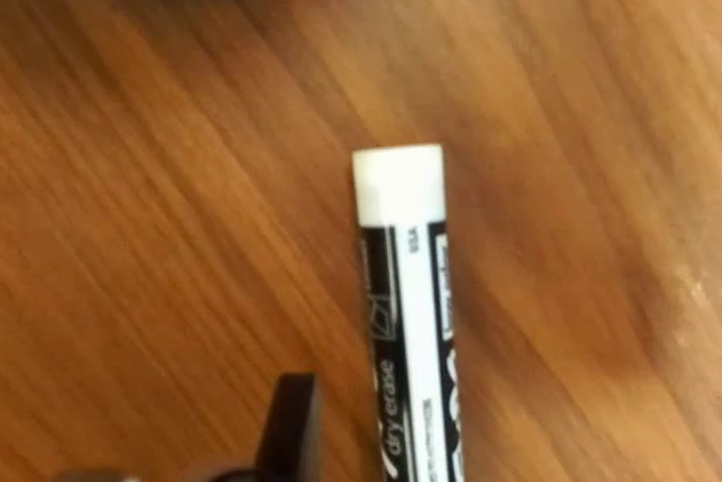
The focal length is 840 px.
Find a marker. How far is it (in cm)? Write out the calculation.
Position in the image: (396, 172)
Edges: (373, 364), (455, 357)
Size in the image = √((455 − 373)² + (364 − 357)²) = 82 px
Real size ≈ 1.7 cm
Depth = focal length × real size / size in the image = 840 × 1.7 / 82 = 17.4 cm
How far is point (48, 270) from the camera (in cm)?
18.4
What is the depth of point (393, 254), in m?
0.170
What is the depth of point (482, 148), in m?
0.184
